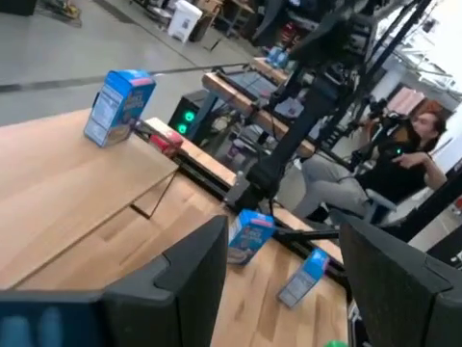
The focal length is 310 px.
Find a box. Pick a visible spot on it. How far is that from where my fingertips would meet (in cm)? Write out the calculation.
Where the fingertips would meet: pixel (288, 230), depth ~ 11.0 cm
Box: pixel (121, 97), depth ~ 46.5 cm
Forward = object depth - fingertip depth = 46.5 - 11.0 = 35.5 cm
Right of the fingertips ~ -21.7 cm
Down from the fingertips ~ -13.6 cm
Straight-line distance = sqrt(forward**2 + right**2 + down**2) = sqrt(35.5**2 + (-21.7)**2 + (-13.6)**2) = 43.8 cm
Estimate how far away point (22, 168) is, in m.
0.392
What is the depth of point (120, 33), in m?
4.139
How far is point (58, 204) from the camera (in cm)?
38.1
